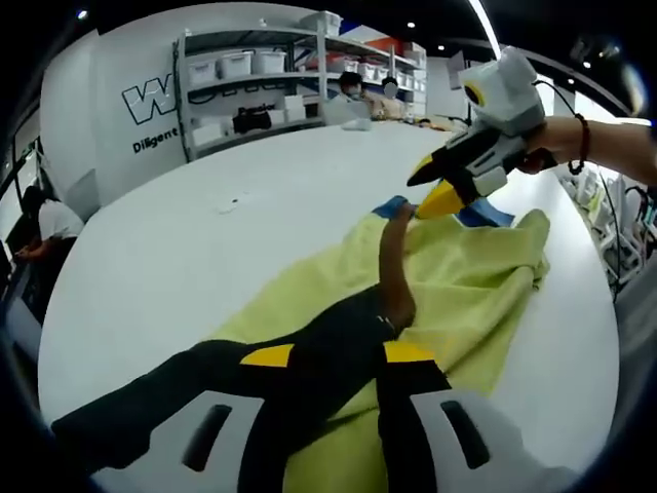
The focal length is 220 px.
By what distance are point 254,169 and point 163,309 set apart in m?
0.381

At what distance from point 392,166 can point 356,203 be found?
199mm

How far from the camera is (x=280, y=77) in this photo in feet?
5.468

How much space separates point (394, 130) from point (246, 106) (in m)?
2.072

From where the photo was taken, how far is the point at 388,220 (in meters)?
0.208

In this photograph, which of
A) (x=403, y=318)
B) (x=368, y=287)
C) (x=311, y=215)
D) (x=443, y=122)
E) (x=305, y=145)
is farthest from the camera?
(x=443, y=122)

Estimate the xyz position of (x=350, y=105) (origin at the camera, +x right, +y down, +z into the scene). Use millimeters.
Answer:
(116, -955, 1250)

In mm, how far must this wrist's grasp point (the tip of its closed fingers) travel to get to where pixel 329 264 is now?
60

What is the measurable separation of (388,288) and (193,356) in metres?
0.129

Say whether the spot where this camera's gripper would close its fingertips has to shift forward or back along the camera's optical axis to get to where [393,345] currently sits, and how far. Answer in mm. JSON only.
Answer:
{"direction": "back", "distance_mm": 27}

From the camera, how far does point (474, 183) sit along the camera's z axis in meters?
0.156

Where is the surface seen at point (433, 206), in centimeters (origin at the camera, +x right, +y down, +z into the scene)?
(9.3, -3.7, 18.4)

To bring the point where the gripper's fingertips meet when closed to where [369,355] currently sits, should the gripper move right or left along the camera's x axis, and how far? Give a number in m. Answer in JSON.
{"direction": "right", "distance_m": 0.021}

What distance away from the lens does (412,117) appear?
1.270 m

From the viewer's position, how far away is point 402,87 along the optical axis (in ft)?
9.779

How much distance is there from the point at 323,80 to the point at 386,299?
8.469 feet

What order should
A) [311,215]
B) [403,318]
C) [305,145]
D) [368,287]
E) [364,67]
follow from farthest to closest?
[364,67] > [305,145] > [311,215] > [368,287] > [403,318]

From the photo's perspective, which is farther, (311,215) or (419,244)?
(311,215)

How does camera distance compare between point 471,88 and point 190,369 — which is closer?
point 190,369

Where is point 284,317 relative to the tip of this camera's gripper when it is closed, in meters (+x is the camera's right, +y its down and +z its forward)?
(-0.030, -0.003, 0.013)

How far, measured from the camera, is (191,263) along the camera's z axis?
20.1 centimetres

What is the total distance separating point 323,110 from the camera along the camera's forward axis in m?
1.097

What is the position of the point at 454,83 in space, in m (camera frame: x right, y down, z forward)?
(1.212, -1.631, 1.468)

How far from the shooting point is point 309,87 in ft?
7.993

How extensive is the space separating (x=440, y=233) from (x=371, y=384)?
0.164m

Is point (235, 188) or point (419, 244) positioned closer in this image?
point (419, 244)

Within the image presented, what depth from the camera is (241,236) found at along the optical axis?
237 mm
